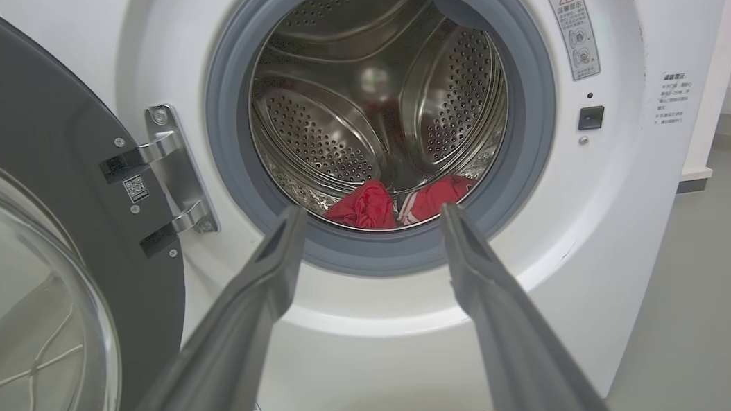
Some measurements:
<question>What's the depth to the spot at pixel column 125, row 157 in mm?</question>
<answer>293</answer>
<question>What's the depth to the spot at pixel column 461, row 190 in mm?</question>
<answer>534</answer>
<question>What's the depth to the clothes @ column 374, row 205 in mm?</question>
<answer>544</answer>
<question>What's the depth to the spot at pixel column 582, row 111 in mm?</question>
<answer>321</answer>
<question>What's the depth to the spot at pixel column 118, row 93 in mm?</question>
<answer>308</answer>
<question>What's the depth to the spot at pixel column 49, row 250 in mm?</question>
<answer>190</answer>
